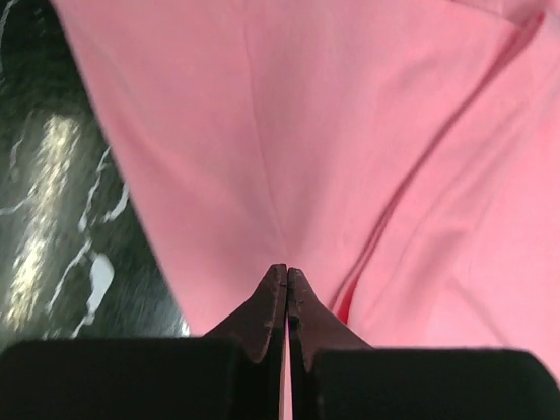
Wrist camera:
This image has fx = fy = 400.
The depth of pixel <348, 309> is 180 millimeters.
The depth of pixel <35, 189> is 149 millimeters.
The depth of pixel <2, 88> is 138 millimeters.
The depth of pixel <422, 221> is 176 millimeters.
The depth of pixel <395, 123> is 166 millimeters.
